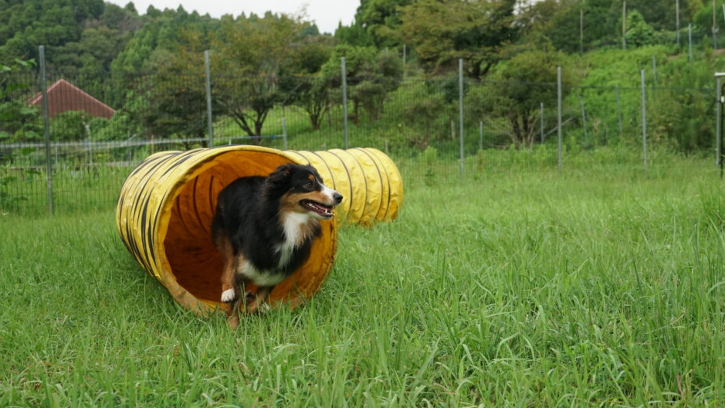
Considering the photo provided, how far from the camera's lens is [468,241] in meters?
4.49

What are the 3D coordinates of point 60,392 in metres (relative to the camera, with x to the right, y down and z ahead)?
(-1.03, 0.64, 2.00)

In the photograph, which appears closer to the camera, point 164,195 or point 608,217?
point 164,195

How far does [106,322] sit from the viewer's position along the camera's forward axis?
3102 millimetres

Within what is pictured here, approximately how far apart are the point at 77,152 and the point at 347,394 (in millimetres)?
8546

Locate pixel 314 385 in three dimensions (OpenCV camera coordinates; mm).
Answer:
(-168, 637, 2069)

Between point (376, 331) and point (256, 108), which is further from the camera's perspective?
point (256, 108)

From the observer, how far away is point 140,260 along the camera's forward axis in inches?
141

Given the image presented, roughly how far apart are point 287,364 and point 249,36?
71.8 ft

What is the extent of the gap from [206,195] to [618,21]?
32953 millimetres

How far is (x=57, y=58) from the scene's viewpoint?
27.4 metres

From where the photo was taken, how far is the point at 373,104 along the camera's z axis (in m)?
12.5

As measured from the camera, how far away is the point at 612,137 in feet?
55.7

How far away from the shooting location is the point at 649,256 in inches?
133

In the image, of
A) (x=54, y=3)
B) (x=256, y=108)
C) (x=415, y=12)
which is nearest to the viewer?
(x=256, y=108)

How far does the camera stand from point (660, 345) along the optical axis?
7.35 feet

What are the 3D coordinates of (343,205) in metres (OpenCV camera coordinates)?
(-0.18, 0.01, 5.76)

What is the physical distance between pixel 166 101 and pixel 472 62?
16.4 metres

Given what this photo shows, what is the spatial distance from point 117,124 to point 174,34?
974 inches

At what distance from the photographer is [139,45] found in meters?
33.7

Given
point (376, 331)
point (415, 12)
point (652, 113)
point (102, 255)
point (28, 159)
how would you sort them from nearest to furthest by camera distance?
1. point (376, 331)
2. point (102, 255)
3. point (28, 159)
4. point (652, 113)
5. point (415, 12)

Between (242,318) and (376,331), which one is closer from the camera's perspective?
(376,331)

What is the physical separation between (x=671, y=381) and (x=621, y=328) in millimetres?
402
